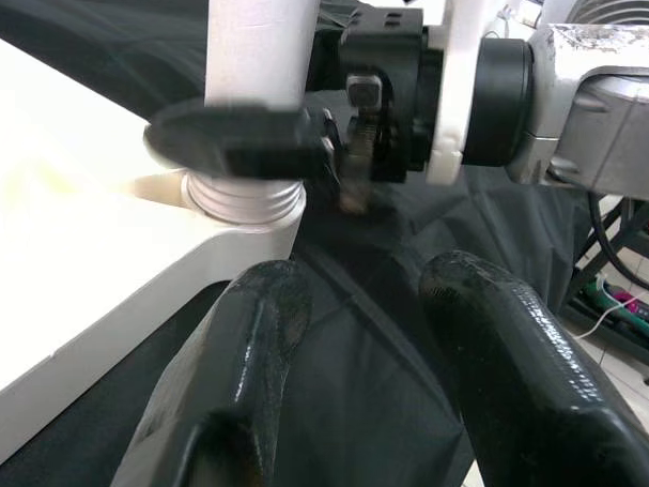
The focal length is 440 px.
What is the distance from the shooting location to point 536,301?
0.07 meters

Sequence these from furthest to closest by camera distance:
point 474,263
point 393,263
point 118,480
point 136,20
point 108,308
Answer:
1. point 136,20
2. point 393,263
3. point 108,308
4. point 474,263
5. point 118,480

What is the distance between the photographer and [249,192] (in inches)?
6.36

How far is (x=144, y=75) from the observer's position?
0.28 meters

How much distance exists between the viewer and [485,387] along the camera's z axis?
67 mm

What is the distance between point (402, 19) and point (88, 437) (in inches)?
6.54

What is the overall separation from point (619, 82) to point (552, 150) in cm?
2.6

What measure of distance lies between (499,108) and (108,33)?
0.28 m

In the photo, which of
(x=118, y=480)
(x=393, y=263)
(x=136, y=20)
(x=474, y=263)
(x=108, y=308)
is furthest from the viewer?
(x=136, y=20)

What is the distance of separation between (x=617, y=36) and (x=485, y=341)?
0.12 m

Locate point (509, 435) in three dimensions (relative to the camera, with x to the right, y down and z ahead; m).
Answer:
(0.026, 0.027, 0.062)

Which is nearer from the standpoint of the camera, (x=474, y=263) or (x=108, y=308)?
(x=474, y=263)

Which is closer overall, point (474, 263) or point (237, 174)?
point (474, 263)

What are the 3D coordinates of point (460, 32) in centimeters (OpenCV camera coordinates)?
(4.0, -6.1, 12.6)

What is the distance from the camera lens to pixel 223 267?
180 millimetres

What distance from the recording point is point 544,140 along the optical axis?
0.467 feet

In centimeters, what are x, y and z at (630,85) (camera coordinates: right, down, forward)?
(9.1, -4.7, 12.9)

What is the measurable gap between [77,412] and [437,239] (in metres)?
0.19

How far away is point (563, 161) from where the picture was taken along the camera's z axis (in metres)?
0.15

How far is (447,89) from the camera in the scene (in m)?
0.13

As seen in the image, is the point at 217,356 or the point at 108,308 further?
the point at 108,308

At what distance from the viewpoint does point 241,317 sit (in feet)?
0.23

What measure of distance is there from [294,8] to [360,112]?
1.52 inches
